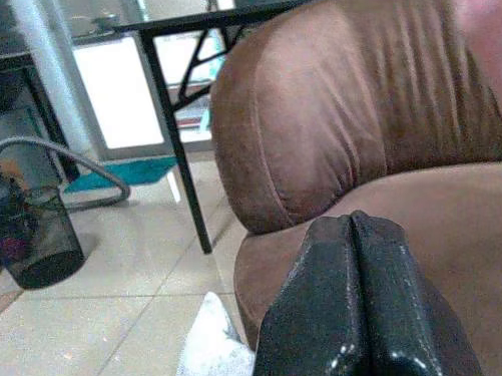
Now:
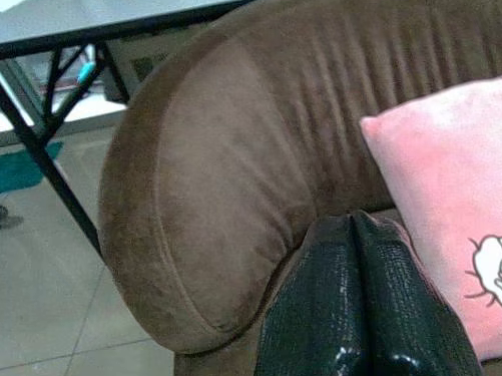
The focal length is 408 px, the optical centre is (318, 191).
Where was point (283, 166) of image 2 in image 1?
[359, 100]
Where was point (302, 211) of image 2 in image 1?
[370, 144]
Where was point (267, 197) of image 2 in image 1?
[342, 119]
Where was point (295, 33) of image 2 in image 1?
[382, 1]
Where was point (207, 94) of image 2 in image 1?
[307, 29]
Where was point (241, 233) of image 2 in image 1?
[316, 134]
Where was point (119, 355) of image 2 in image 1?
[191, 301]
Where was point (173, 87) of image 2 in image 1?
[282, 21]
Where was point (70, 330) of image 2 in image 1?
[156, 279]
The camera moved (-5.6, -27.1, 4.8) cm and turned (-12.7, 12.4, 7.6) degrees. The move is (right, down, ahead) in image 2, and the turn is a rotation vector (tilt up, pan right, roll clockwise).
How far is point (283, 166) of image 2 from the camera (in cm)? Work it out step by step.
Match in image 1: (359, 100)
Lens distortion: small
Without the rotation = (359, 100) rotated by (12.7, -12.4, -7.6) degrees = (250, -2)
Parallax in y = -2 − 166 = -168 px
Pixels from centre = -2 − 191 = -193 px
Depth = (focal length × move down − pixels from centre × move ahead) / parallax = (408 × (-27.1) − (-193) × 4.8) / (-168) = (-11056.8 − (-926.4)) / (-168) = -10130.4 / (-168) = 60.3 cm
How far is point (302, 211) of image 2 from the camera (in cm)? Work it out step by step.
Match in image 1: (370, 144)
Lens distortion: small
Without the rotation = (370, 144) rotated by (12.7, -12.4, -7.6) degrees = (268, 48)
Parallax in y = 48 − 211 = -163 px
Pixels from centre = 48 − 191 = -143 px
Depth = (focal length × move down − pixels from centre × move ahead) / parallax = (408 × (-27.1) − (-143) × 4.8) / (-163) = (-11056.8 − (-686.4)) / (-163) = -10370.4 / (-163) = 63.6 cm
